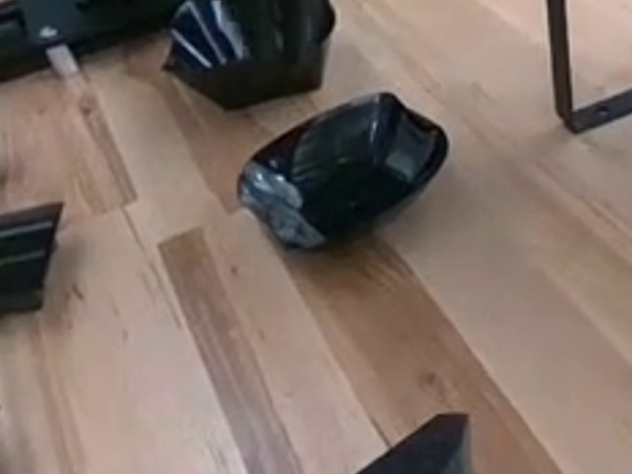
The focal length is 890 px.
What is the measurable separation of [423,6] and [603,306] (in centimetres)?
28.7

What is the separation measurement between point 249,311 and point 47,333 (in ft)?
0.279

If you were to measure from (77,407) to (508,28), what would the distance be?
305mm

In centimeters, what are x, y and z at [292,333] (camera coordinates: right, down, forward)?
(-0.7, 3.8, 35.5)

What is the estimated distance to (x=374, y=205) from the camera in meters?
0.372

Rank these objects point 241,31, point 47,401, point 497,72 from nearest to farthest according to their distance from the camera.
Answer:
point 47,401
point 241,31
point 497,72

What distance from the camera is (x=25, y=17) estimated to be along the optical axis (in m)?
0.604

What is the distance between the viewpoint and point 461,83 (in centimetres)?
46.8

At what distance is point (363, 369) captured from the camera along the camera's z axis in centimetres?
32.9

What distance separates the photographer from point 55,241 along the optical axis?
44.6 cm

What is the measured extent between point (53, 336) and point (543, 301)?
201 millimetres

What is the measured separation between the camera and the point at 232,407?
1.097 feet

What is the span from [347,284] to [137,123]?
0.198m

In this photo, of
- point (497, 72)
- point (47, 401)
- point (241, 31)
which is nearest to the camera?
point (47, 401)

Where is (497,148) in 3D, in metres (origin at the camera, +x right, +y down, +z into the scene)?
(0.086, -0.042, 0.414)

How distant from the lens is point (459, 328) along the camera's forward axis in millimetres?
331

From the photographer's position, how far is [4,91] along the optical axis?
1.925ft

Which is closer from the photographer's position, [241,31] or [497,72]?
[241,31]

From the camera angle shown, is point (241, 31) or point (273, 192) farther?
point (241, 31)

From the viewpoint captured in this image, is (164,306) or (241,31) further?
(241,31)

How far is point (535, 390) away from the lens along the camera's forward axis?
29.7cm

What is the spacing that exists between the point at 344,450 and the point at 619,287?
120 millimetres

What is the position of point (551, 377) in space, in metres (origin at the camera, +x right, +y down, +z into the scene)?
(0.082, 0.049, 0.299)
